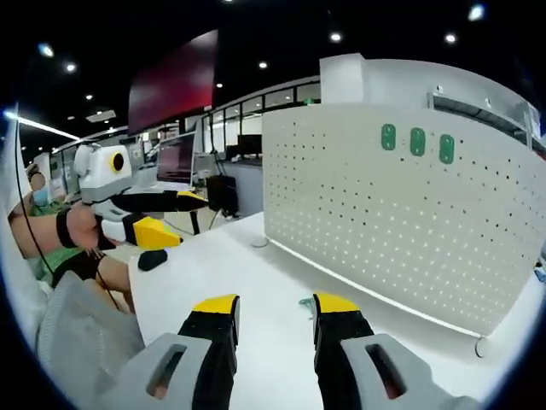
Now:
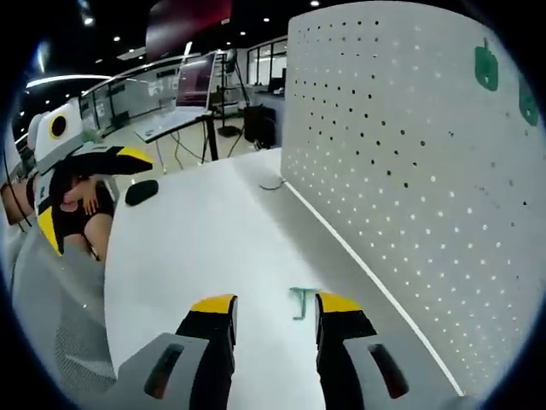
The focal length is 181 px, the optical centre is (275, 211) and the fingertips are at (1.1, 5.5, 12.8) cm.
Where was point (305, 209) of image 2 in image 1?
[291, 255]
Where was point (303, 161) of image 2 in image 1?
[282, 221]
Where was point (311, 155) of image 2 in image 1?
[290, 217]
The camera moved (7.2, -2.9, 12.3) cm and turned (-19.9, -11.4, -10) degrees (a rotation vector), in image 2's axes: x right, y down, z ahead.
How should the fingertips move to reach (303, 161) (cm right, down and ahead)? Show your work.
Match in image 1: (282, 221)
Lens distortion: small
Corrected for the turn = (282, 221) rotated by (19.9, 11.4, 10) degrees = (324, 161)
Parallax in x = 324 - 303 = 21 px
Pixels from centre = 324 - 275 = 49 px
Depth = (focal length * move right - pixels from centre * move ahead) / parallax = (181 * 7.2 - 49 * 12.3) / 21 = (1303.2 - 602.7) / 21 = 700.5 / 21 = 33.4 cm
Right of the camera: about 5.2 cm
Down from the camera: about -9.7 cm
Offset = (right, down, depth) - fingertips = (5.2, -9.7, 33.4) - (1.1, 5.5, 12.8) = (4.1, -15.2, 20.6) cm
Between the fingers? no
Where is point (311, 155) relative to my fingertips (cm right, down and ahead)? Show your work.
Match in image 1: (290, 217)
Lens distortion: too large to triangulate
Depth: about 29.6 cm
Right of the camera: about 6.2 cm
Down from the camera: about -9.5 cm
Offset = (right, down, depth) - fingertips = (6.2, -9.5, 29.6) - (1.1, 5.5, 12.8) = (5.1, -15.0, 16.8) cm
Between the fingers? no
